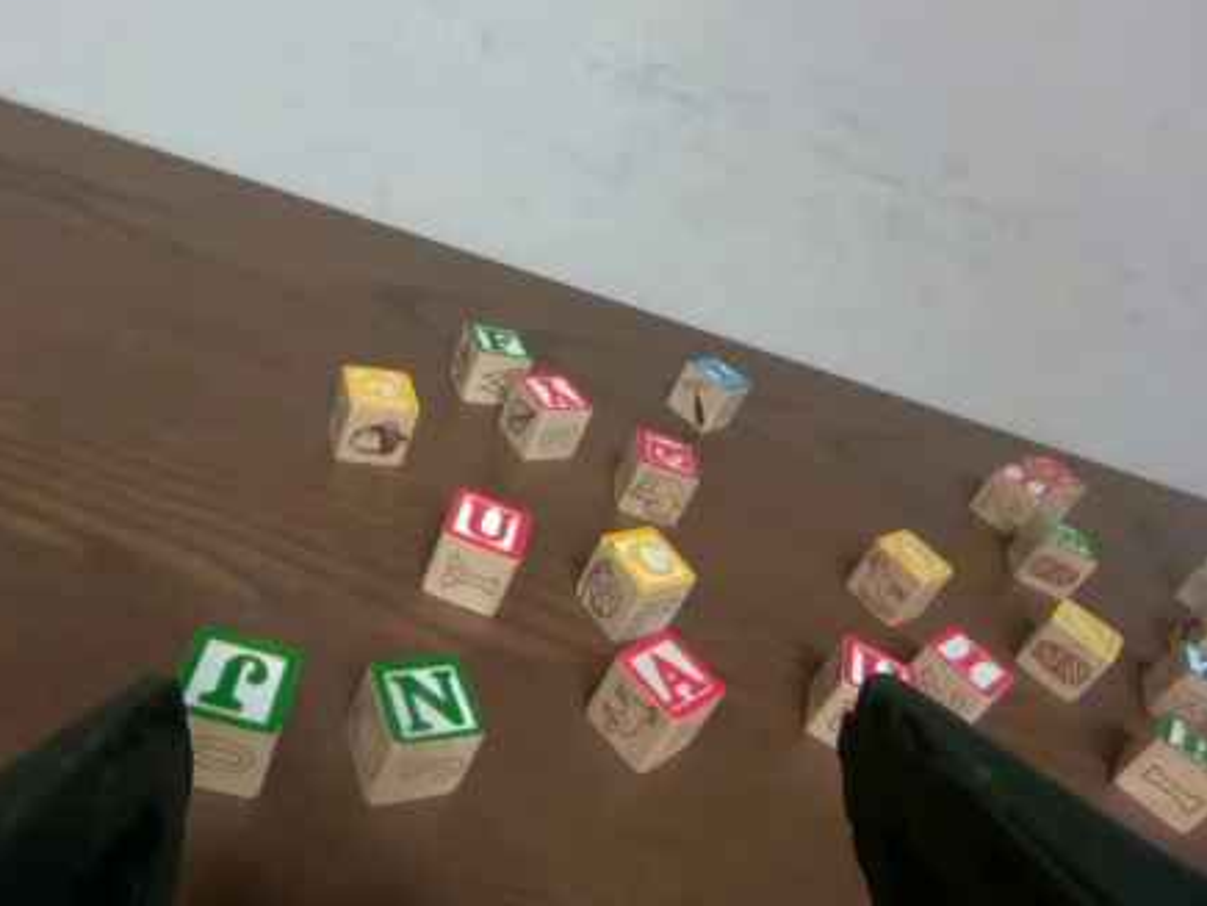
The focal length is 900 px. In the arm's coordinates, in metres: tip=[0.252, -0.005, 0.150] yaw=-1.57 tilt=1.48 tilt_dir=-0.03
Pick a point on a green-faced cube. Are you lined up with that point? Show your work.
Green-faced cube: at (242, 671)
Spot straight below the gripper: below the picture
Gap right in the picture ≈ -0.031 m
Gap up in the picture ≈ 0.107 m
Picture right, in the arm's axes = (cos(yaw), sin(yaw)) = (cos(-1.57), sin(-1.57)) = (0.001, -1.000)
Picture up, in the arm's axes = (-sin(yaw), cos(yaw)) = (1.000, 0.001)
Move = gap right × picture right + gap up × picture up = -0.031 × (0.001, -1.000) + 0.107 × (1.000, 0.001) = (0.107, 0.031) m
New position = tip + move = (0.252, -0.005) + (0.107, 0.031) = (0.359, 0.026) m
Length of the move = √(0.107² + 0.031²) = 0.111 m
Lined up (within 0.02 m)? 0.111 ≥ 0.02, so no
